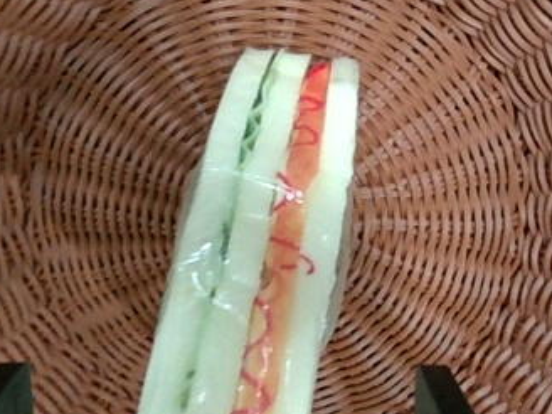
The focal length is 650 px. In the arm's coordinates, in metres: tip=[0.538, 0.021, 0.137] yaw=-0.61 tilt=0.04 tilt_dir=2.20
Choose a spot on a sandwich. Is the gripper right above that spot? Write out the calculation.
Sandwich: at (258, 276)
Spot straight below the gripper: (237, 334)
Error right in the image: about 0.005 m
Error up in the image: about 0.013 m
Image right, in the arm's axes = (cos(yaw), sin(yaw)) = (cos(-0.61), sin(-0.61)) = (0.820, -0.573)
Image up, in the arm's axes = (-sin(yaw), cos(yaw)) = (0.573, 0.820)
Move = error right * image right + error up * image up = 0.005 * (0.820, -0.573) + 0.013 * (0.573, 0.820) = (0.012, 0.008) m
New position = tip + move = (0.538, 0.021) + (0.012, 0.008) = (0.550, 0.029) m
Length of the move = sqrt(0.012^2 + 0.008^2) = 0.014 m
Lined up (within 0.02 m)? 0.014 < 0.02, so yes
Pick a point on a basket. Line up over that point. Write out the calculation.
Basket: at (37, 191)
Spot straight below the gripper: (237, 334)
Error right in the image: about -0.096 m
Error up in the image: about 0.023 m
Image right, in the arm's axes = (cos(yaw), sin(yaw)) = (cos(-0.61), sin(-0.61)) = (0.820, -0.573)
Image up, in the arm's axes = (-sin(yaw), cos(yaw)) = (0.573, 0.820)
Move = error right * image right + error up * image up = -0.096 * (0.820, -0.573) + 0.023 * (0.573, 0.820) = (-0.066, 0.074) m
New position = tip + move = (0.538, 0.021) + (-0.066, 0.074) = (0.472, 0.095) m
Length of the move = sqrt((-0.066)^2 + 0.074^2) = 0.099 m
Lined up already (within 0.02 m)? 0.099 >= 0.02, so no
